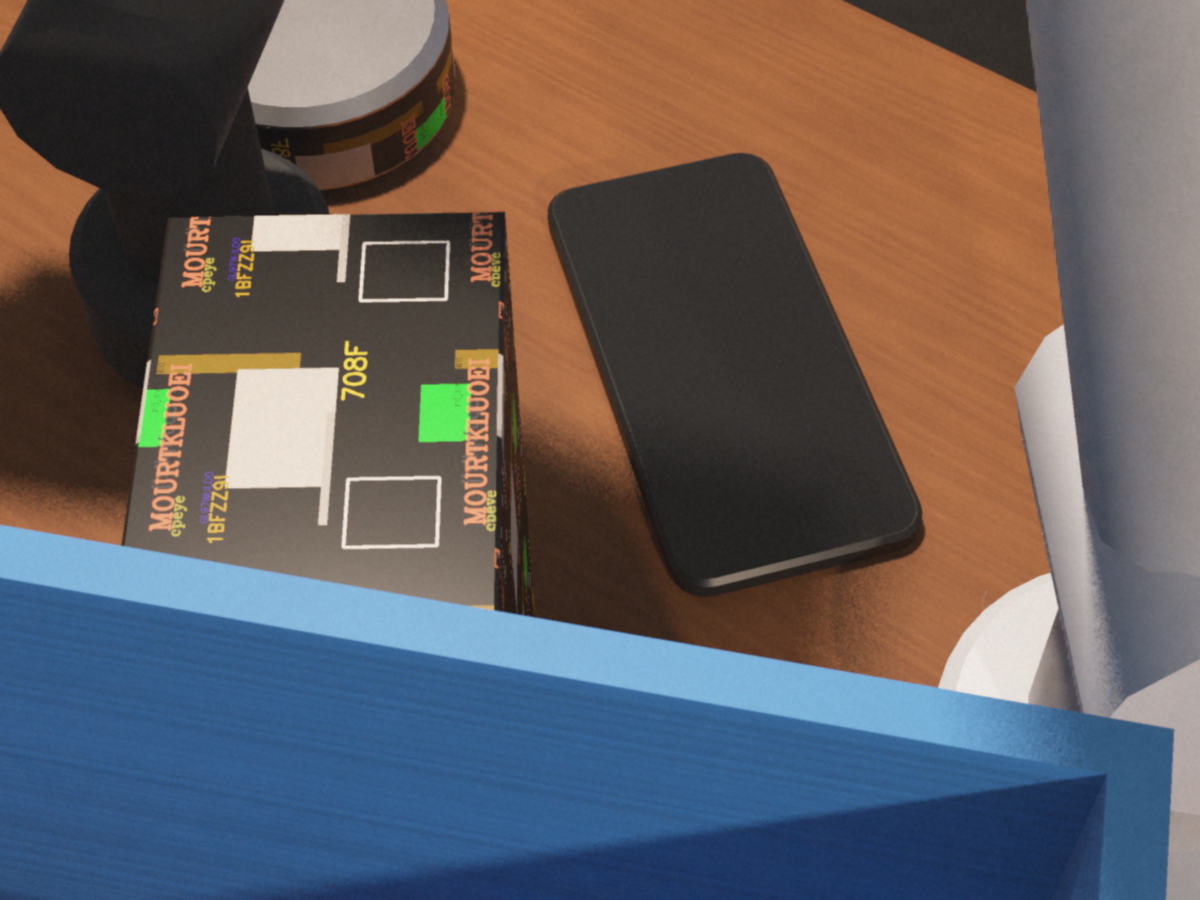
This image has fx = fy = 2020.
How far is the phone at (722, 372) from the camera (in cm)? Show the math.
Actual size ~ 7.0 cm
Endpoints: (612, 411), (843, 331)
Size in the image = sqrt((843 - 612)**2 + (411 - 331)**2) = 244 px
Distance from the camera = focal length * actual size / size in the image = 2020 * 7.0 / 244 = 58.0 cm
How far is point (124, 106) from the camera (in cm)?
47.4
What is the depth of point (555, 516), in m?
0.542
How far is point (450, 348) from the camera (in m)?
0.374
